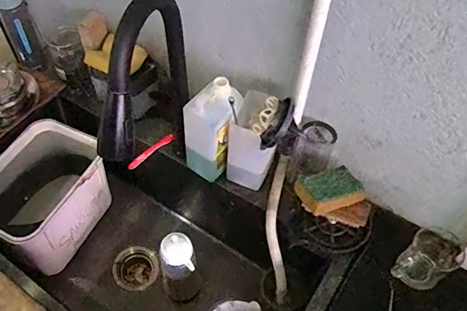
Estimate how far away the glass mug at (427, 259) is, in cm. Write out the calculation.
Opposite edges: (447, 238), (410, 288)
True span ≈ 9.8 cm
Span in pixels = √((447 − 410)² + (288 − 238)²) = 62 px
Focal length ≈ 420 px
Distance = focal length × true span / span in pixels = 420 × 9.8 / 62 = 66.4 cm
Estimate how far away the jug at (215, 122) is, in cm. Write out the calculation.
Opposite edges: (223, 76), (197, 174)
True span ≈ 18.8 cm
Span in pixels = √((223 − 197)² + (174 − 76)²) = 101 px
Distance = focal length × true span / span in pixels = 420 × 18.8 / 101 = 78.2 cm
